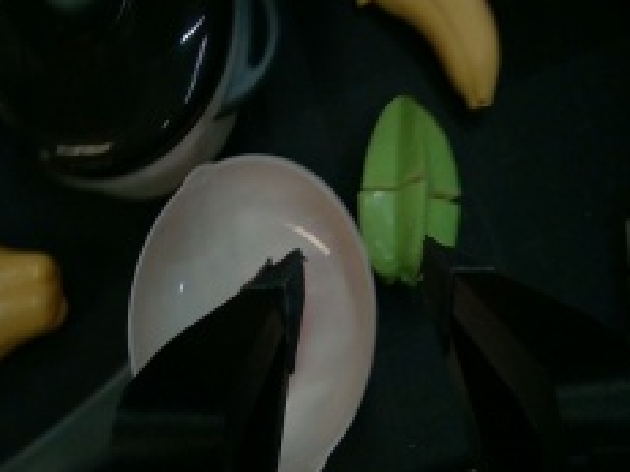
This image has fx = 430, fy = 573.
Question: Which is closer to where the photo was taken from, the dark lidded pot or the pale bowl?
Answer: the dark lidded pot

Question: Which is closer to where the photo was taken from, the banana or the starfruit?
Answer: the starfruit

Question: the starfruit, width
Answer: roughly 5.0 cm

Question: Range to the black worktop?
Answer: roughly 25.3 cm

